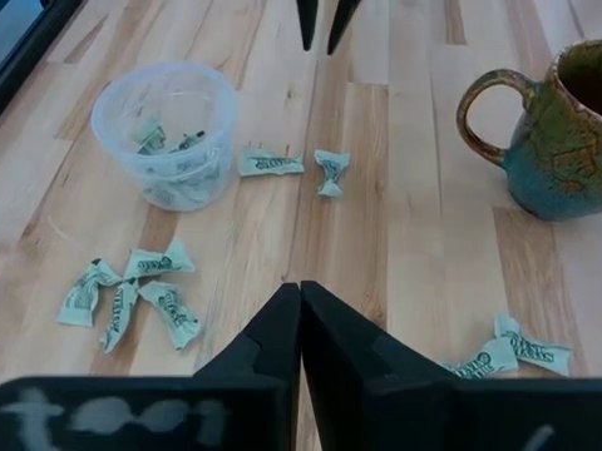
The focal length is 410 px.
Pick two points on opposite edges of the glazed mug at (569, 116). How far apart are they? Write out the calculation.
Real size ≈ 11.1 cm
Edges: (552, 63), (600, 211)
Apparent size = √((600 - 552)² + (211 - 63)²) = 156 px
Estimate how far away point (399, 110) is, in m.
0.404
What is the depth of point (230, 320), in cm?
29.7
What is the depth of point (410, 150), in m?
0.377
